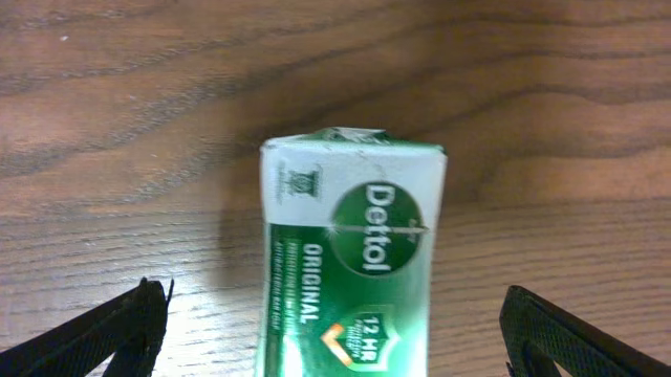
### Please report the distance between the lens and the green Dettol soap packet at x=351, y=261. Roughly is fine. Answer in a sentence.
I'd say 96 millimetres.

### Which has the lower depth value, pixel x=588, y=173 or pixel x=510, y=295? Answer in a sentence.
I'd say pixel x=510, y=295.

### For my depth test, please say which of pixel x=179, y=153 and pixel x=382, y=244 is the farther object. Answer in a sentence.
The farther one is pixel x=179, y=153.

